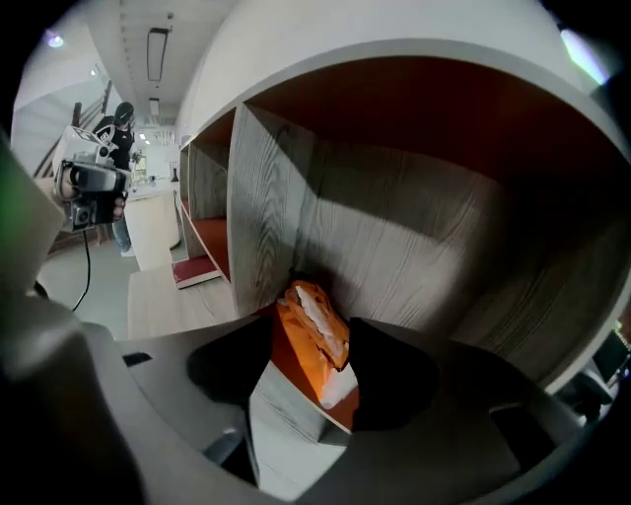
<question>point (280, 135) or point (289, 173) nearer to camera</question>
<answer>point (280, 135)</answer>
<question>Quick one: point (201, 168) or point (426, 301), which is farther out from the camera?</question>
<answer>point (201, 168)</answer>
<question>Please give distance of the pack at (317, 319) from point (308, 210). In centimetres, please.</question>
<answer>about 15 centimetres</answer>
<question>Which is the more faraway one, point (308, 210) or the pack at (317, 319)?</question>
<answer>point (308, 210)</answer>
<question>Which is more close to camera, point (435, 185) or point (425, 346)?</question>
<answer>point (425, 346)</answer>
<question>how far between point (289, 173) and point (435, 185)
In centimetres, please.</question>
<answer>about 16 centimetres</answer>
